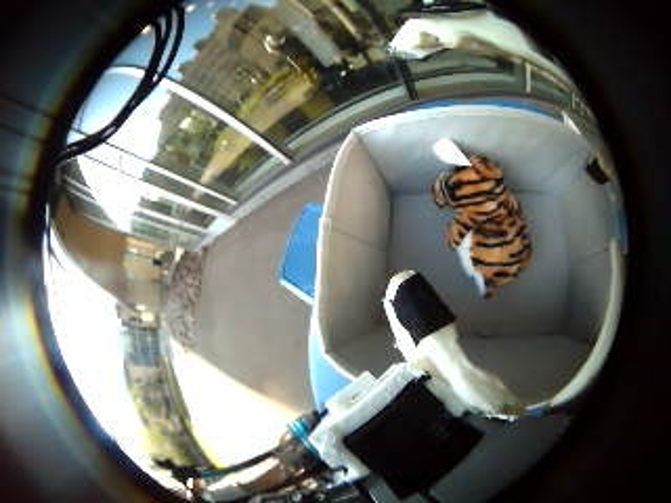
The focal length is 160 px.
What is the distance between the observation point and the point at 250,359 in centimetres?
148.7

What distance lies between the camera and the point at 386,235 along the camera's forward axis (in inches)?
9.15

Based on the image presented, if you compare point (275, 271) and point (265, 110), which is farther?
point (275, 271)

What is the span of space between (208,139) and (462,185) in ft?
6.338

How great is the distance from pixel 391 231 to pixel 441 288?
0.111 meters

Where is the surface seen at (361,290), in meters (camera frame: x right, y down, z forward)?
(0.030, 0.047, 0.173)

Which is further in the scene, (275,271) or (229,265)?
(229,265)

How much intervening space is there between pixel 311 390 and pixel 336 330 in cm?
143.1

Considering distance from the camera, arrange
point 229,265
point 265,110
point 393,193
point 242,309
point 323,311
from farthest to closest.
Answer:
point 229,265 → point 242,309 → point 265,110 → point 393,193 → point 323,311

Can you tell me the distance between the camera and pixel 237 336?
170.5cm

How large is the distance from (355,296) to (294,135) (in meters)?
1.682

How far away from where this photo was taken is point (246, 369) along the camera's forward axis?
1.493 meters

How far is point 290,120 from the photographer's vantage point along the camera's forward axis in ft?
3.830

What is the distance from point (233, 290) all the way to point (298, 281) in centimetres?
176.5

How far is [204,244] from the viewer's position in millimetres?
3114

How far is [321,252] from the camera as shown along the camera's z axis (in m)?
0.139

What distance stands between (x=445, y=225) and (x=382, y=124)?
6.03 inches

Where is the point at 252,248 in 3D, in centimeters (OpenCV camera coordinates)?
(-105.1, 1.0, 191.7)

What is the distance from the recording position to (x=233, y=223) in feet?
7.873

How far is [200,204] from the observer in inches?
73.96

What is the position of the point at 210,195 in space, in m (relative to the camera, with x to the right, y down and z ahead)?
(-1.802, -0.752, 1.894)

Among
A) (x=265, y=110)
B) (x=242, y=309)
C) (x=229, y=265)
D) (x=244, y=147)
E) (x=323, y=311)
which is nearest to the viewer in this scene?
(x=323, y=311)

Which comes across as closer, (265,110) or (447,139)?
(447,139)
